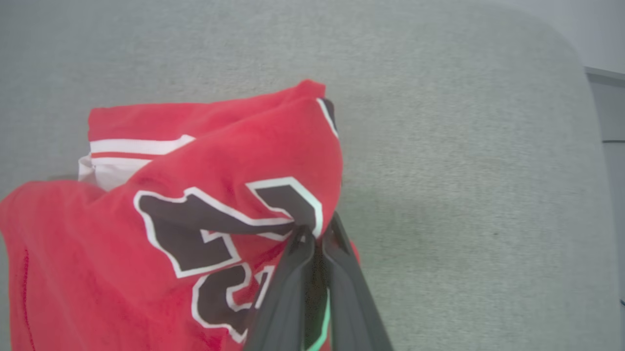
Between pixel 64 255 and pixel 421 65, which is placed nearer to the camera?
pixel 64 255

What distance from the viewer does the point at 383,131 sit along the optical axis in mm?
202

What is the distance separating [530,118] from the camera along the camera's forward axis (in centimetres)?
21.8

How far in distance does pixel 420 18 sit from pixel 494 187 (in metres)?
0.185

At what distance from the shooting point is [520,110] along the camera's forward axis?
220mm

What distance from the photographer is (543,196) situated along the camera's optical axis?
19.5 cm

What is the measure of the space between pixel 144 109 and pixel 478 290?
0.912 feet

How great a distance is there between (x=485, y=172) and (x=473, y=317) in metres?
0.112

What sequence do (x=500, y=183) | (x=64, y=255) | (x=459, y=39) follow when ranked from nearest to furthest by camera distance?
(x=64, y=255), (x=500, y=183), (x=459, y=39)

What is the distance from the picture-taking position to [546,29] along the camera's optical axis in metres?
0.261

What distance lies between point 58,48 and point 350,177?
0.983 ft

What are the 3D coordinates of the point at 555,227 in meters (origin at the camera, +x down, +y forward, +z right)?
(0.044, 0.188, 0.197)

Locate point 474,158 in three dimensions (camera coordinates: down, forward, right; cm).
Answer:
(-1.2, 20.1, 13.6)

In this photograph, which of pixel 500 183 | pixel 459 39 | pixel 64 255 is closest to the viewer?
pixel 64 255

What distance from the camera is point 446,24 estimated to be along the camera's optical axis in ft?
0.816

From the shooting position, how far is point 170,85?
0.206 meters

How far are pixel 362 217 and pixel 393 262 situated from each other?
1.52 inches

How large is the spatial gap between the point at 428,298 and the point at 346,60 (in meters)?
0.206

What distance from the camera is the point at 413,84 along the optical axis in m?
0.219

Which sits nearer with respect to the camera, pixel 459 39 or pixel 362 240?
pixel 362 240

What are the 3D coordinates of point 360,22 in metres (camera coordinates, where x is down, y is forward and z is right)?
(-0.151, 0.240, 0.049)

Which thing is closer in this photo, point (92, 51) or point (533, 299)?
point (533, 299)

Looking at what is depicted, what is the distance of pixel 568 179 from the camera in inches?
7.94
